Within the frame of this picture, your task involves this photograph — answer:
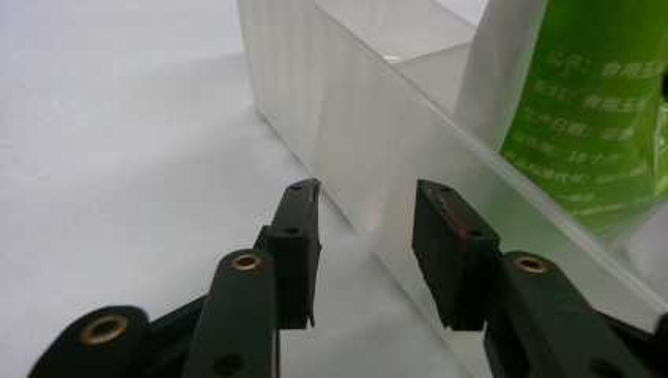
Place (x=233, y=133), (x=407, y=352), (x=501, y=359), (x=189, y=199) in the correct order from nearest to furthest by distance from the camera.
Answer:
1. (x=501, y=359)
2. (x=407, y=352)
3. (x=189, y=199)
4. (x=233, y=133)

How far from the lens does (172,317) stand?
63 mm

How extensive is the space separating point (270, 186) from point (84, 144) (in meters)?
0.104

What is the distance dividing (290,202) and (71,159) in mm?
153

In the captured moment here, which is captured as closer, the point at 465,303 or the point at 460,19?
the point at 465,303

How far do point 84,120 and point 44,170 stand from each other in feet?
0.127

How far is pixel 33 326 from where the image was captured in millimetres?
127

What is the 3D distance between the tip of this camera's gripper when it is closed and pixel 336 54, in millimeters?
54

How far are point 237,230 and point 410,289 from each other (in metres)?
0.084

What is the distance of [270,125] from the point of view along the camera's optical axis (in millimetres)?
212

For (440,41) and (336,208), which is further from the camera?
(440,41)

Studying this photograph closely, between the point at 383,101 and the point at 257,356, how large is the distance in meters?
0.083

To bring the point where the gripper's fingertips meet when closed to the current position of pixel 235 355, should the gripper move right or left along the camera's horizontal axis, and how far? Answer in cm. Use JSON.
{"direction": "left", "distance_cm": 2.4}

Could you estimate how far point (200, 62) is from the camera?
24.3 cm

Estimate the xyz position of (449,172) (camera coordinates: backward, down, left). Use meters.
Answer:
(-0.091, -0.004, -0.031)

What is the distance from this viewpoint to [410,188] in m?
0.114

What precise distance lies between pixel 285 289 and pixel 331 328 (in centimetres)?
7.4

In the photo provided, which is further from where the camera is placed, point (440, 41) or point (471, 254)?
point (440, 41)

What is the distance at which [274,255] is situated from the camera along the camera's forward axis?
0.245 ft

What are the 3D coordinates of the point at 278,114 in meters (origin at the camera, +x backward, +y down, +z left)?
(-0.187, -0.041, 0.030)

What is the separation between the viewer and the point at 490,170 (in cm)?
8.4

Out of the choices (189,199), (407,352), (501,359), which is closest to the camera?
(501,359)

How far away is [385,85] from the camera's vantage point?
10.4 centimetres

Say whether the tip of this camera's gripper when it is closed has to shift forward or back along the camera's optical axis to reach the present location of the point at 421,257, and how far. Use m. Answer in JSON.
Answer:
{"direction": "back", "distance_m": 0.021}

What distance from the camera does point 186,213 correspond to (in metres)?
0.166

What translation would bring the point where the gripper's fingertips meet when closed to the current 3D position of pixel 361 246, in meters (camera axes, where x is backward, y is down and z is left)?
(-0.054, 0.022, -0.003)

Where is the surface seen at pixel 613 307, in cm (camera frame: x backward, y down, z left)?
(-7.1, 2.5, -5.9)
